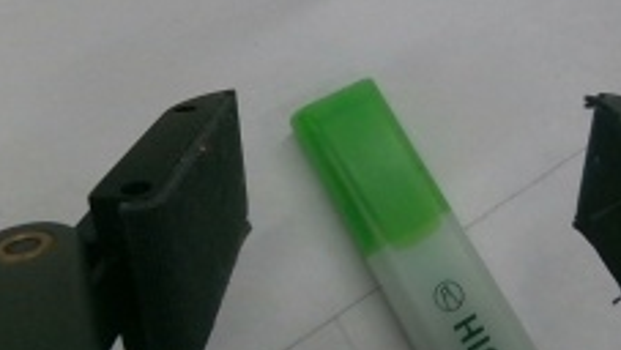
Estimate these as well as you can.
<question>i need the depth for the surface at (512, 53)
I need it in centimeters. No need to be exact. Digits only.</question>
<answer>17</answer>
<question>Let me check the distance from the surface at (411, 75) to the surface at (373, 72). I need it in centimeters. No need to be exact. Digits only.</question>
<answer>1</answer>
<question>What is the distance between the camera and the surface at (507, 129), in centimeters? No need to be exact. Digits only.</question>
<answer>16</answer>
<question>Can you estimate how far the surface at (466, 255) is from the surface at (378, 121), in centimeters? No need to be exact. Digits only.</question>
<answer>4</answer>
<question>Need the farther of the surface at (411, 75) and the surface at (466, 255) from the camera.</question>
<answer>surface at (411, 75)</answer>
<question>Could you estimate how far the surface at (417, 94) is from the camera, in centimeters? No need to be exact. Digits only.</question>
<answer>16</answer>
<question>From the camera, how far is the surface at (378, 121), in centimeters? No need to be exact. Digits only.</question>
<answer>14</answer>
